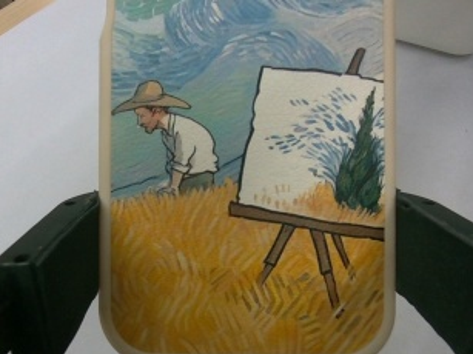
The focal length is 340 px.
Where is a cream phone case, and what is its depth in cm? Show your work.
Location: (248, 96)
Edges: (100, 183), (393, 183)
Size in the image = 393 − 100 = 293 px
True size ≈ 7.1 cm
Depth = focal length × true size ÷ size in the image = 340 × 7.1 ÷ 293 = 8.2 cm
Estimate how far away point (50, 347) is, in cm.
6.2
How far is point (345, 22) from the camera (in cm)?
8.1
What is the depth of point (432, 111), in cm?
22.7
